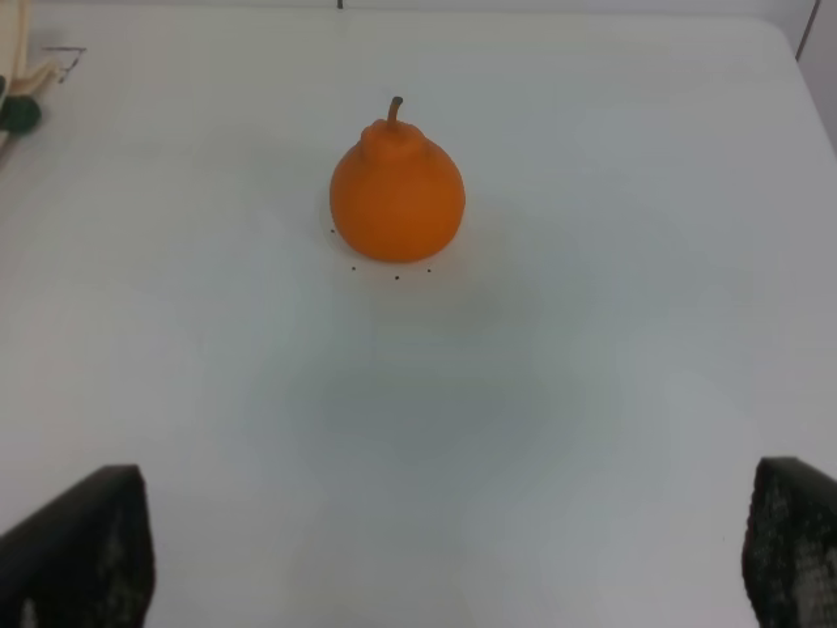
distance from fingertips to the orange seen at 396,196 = 14.3in
